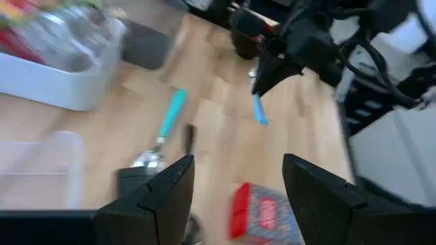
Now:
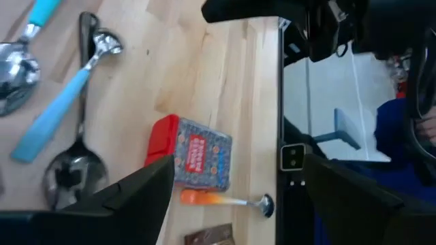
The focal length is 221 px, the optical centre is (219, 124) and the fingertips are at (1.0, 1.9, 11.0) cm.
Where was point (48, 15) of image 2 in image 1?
[169, 130]
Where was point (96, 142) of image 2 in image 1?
[194, 207]
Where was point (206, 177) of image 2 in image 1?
[280, 233]
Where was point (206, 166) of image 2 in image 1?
[278, 223]
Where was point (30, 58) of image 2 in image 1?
[160, 156]
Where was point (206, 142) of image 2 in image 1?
[276, 203]
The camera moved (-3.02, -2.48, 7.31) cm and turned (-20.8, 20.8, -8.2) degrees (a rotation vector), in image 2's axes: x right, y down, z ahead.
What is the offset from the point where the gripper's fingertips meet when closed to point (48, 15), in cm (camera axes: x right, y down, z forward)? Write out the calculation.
In image 1: (169, 130)
Lens distortion: small
Corrected for the turn = (169, 130) rotated by (20.8, -20.8, 8.2) degrees = (70, 23)
Shift in x = 70 - 48 = 22 px
Pixels from centre = 70 - 219 = -149 px
Depth = (focal length × move right - pixels from centre × move ahead) / shift = (221 × (-3.02) - (-149) × 7.31) / 22 = (-667.42 - (-1089.19)) / 22 = 421.77 / 22 = 19.2 cm
Right of the camera ≈ -15.1 cm
Down from the camera ≈ -9.6 cm
Offset = (right, down, depth) - fingertips = (-15.1, -9.6, 19.2) - (1.0, 1.9, 11.0) = (-16.1, -11.5, 8.2) cm
Is that point where the fingertips would close? no
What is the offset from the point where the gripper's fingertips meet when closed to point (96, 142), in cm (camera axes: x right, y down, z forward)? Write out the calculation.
In image 1: (194, 207)
Lens distortion: small
Corrected for the turn = (194, 207) rotated by (20.8, -20.8, 8.2) degrees = (102, 117)
Shift in y = 117 - 142 = -25 px
Pixels from centre = 117 - 124 = -7 px
Depth = (focal length × move down - pixels from centre × move ahead) / shift = (221 × (-2.48) - (-7) × 7.31) / (-25) = (-548.08 - (-51.17)) / (-25) = -496.91 / (-25) = 19.9 cm
Right of the camera = (x - centre x) × depth / focal length = (96 - 219) × 19.9 / 221 = -11.1 cm
Down from the camera = (y - centre y) × depth / focal length = (142 - 124) × 19.9 / 221 = 1.6 cm
Offset = (right, down, depth) - fingertips = (-11.1, 1.6, 19.9) - (1.0, 1.9, 11.0) = (-12.1, -0.3, 8.9) cm
Is that point where the fingertips would close? no
